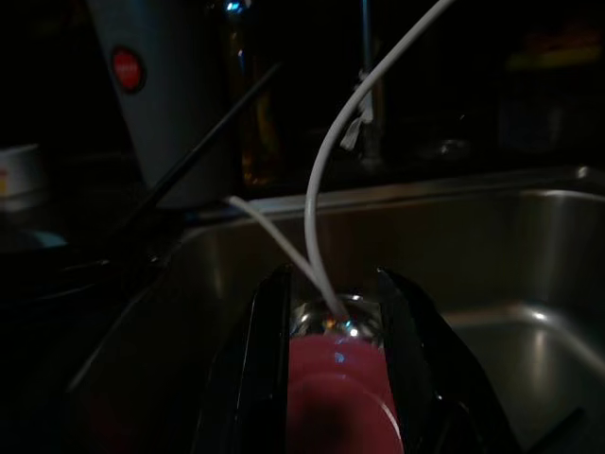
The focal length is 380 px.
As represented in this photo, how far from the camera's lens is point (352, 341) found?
38.6 cm

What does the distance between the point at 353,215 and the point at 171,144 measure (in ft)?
0.750

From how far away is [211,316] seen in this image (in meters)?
0.452

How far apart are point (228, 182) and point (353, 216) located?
161 mm

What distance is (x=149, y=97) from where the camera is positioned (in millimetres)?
412

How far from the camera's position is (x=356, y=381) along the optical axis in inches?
14.42

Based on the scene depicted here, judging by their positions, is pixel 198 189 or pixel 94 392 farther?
pixel 198 189

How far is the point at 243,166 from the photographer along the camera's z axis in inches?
19.74

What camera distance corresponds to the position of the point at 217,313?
46.0cm

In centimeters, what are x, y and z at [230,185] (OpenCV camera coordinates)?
(-9.1, -4.5, 47.6)

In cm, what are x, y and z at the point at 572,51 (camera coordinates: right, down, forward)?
(34.3, -21.6, 47.9)

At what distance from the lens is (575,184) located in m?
0.442

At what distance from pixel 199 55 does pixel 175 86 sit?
0.150ft

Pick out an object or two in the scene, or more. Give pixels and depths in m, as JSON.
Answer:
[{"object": "pink plate", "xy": [340, 397], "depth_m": 0.357}]

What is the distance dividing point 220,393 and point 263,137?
1.495 ft

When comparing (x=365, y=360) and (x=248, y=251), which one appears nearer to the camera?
(x=365, y=360)

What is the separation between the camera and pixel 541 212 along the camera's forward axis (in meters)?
0.443

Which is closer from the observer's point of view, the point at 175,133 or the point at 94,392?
the point at 94,392
